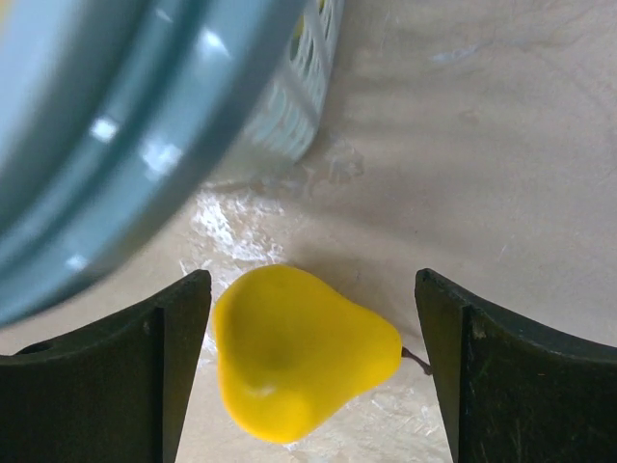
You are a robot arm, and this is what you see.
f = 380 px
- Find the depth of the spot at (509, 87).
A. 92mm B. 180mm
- B
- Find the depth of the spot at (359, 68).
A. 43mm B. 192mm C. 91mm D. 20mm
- B
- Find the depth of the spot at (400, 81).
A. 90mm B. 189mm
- B
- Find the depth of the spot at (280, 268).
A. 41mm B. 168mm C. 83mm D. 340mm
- B
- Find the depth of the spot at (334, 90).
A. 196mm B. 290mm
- A
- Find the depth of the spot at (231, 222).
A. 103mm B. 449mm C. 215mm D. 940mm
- C
